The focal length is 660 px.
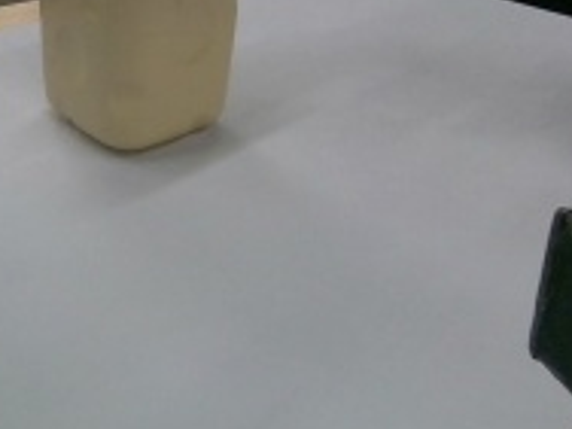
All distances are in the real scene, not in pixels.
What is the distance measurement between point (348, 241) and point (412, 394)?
0.270 ft

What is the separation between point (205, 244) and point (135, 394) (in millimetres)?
84

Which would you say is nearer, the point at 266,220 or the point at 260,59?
the point at 266,220

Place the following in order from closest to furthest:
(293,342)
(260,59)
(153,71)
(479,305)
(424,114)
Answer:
1. (293,342)
2. (479,305)
3. (153,71)
4. (424,114)
5. (260,59)

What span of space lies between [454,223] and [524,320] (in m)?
0.06

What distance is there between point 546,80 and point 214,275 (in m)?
0.33

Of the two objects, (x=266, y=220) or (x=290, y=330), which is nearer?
(x=290, y=330)

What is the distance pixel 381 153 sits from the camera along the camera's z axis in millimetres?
373

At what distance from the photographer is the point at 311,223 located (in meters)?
0.31

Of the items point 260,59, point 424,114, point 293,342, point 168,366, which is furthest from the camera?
point 260,59

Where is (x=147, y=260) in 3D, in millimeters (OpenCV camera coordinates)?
(-57, 19, 266)

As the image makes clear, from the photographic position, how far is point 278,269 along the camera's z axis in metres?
0.28

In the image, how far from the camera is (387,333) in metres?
0.26

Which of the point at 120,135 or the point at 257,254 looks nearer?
the point at 257,254

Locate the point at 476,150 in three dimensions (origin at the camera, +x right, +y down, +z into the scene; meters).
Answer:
(0.103, -0.036, 0.391)

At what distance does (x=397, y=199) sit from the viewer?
336mm

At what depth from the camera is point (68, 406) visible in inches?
7.94

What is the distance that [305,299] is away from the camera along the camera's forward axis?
0.863ft

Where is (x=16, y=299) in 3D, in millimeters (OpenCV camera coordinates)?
(-100, 32, 234)

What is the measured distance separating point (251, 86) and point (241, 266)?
0.582 feet

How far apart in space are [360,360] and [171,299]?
2.81 inches

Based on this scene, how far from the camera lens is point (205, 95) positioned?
341 mm

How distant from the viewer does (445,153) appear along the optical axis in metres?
0.38
